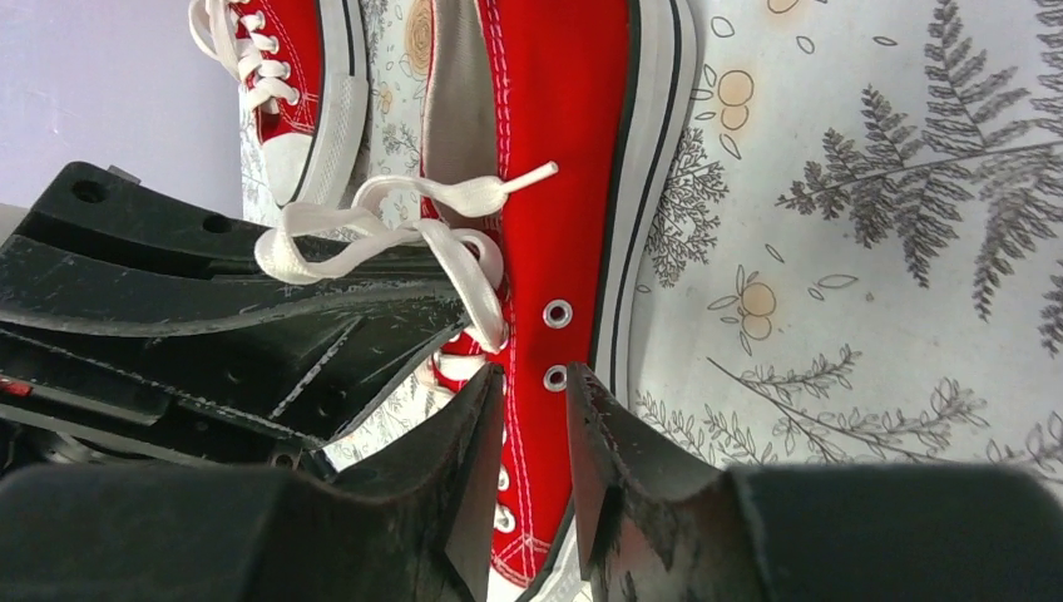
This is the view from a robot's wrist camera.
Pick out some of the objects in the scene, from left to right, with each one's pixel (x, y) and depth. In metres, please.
- red sneaker: [302, 64], 0.307 m
- red sneaker: [598, 90], 0.140 m

